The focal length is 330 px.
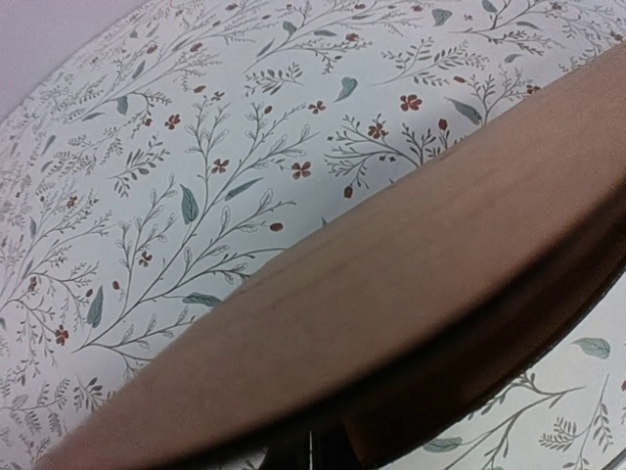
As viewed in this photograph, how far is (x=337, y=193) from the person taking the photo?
0.207 meters

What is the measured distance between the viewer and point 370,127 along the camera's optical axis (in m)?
0.220

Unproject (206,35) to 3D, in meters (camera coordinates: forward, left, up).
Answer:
(0.309, 0.112, 0.211)

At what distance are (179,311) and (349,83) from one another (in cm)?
20.4

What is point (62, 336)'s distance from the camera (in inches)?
8.47

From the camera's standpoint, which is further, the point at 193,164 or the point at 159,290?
the point at 193,164

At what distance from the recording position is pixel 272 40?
0.279 meters

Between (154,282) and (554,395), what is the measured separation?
261mm

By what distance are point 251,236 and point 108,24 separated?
1.582 feet

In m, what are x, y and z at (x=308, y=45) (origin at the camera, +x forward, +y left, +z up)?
(0.265, 0.001, 0.163)

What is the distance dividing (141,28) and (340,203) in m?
0.394

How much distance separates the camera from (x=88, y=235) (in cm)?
24.4

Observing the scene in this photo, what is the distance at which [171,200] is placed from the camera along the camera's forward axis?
234 mm

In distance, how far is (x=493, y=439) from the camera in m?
0.136

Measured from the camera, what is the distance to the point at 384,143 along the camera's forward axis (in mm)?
213

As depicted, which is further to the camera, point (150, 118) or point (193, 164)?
point (150, 118)
